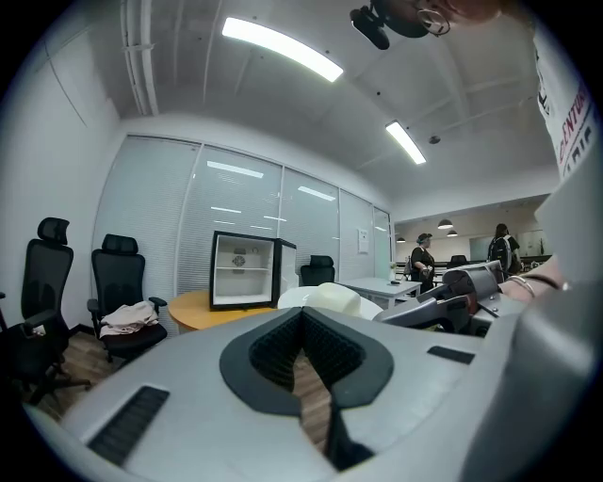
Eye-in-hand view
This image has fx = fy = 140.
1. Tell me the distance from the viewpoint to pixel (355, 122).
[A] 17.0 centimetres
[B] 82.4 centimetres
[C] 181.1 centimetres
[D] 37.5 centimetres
C
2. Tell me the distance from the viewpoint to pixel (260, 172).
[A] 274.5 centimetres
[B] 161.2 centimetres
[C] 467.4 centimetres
B
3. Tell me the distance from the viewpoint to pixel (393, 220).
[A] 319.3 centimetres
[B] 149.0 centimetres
A
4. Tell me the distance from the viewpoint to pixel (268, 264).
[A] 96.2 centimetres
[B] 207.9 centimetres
A
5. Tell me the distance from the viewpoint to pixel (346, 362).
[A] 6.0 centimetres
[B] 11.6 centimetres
A
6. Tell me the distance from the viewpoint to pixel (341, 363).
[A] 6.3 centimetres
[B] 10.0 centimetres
A
